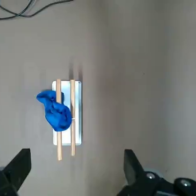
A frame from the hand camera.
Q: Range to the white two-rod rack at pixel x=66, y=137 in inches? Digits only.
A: 23.1
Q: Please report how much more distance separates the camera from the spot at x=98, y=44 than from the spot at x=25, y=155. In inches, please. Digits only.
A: 18.2
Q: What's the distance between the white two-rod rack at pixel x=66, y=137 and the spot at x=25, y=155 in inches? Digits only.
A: 18.8
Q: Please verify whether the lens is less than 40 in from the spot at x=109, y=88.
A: yes
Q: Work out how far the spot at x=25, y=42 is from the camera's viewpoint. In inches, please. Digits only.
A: 21.9
